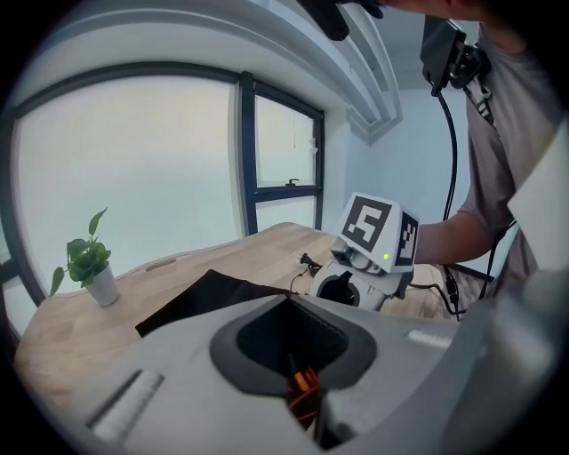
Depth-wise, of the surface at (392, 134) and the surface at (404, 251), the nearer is the surface at (404, 251).
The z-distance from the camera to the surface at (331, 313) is 7 cm.
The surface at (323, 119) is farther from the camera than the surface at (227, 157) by 39 cm.
